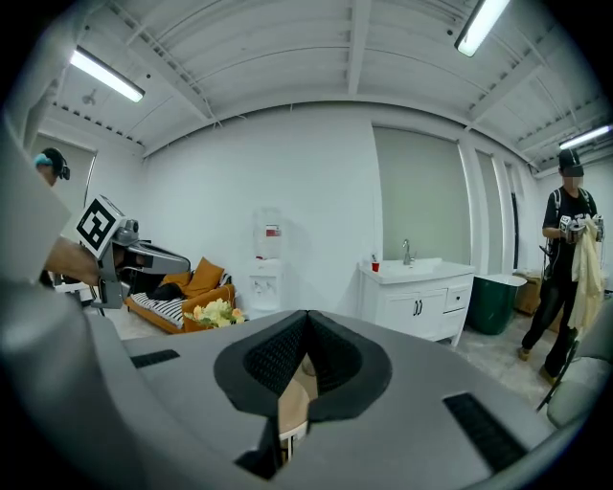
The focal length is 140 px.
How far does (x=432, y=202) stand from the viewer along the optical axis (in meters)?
1.38

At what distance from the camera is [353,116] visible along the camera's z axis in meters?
1.40

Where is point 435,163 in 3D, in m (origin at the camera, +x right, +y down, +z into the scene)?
(1.627, -0.973, 1.378)

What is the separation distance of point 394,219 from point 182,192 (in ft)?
9.08

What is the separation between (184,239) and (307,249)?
168.7 cm

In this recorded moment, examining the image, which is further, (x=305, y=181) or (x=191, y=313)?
(x=305, y=181)

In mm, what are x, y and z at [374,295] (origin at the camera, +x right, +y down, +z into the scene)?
(493, 429, 1000)

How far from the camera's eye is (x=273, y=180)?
149.0cm

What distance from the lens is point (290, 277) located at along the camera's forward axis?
1.46 metres

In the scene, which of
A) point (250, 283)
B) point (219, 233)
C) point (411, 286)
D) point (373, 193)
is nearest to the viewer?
point (411, 286)

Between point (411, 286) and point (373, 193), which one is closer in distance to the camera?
point (411, 286)

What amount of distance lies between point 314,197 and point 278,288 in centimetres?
94.1

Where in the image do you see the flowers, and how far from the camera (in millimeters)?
(216,313), 481 millimeters

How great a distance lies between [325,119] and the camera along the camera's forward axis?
1439 mm

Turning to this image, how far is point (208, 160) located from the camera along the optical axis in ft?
5.22

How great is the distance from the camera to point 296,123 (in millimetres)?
1473

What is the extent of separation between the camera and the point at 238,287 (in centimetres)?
151.9

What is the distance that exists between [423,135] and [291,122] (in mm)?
1765
